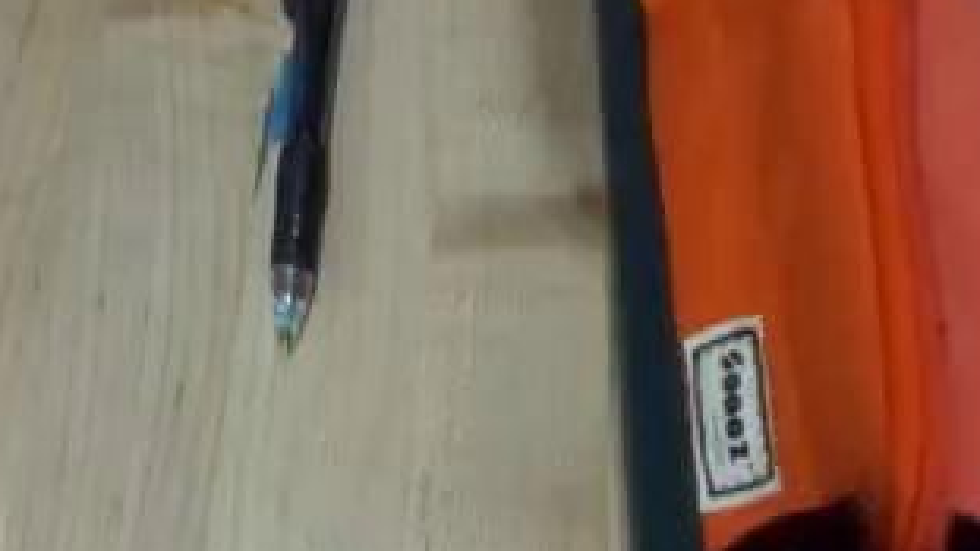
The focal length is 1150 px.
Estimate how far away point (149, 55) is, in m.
0.298
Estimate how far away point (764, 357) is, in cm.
22.1
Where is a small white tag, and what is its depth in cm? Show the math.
Location: (723, 351)
Edge pixels: (719, 325), (742, 506)
Size in pixels = sqrt((742 - 719)^2 + (506 - 325)^2) = 182 px
True size ≈ 3.7 cm
Distance = focal length * true size / size in pixels = 1150 * 3.7 / 182 = 23.4 cm
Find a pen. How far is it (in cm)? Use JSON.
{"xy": [300, 218], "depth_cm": 27.9}
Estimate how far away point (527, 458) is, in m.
0.273
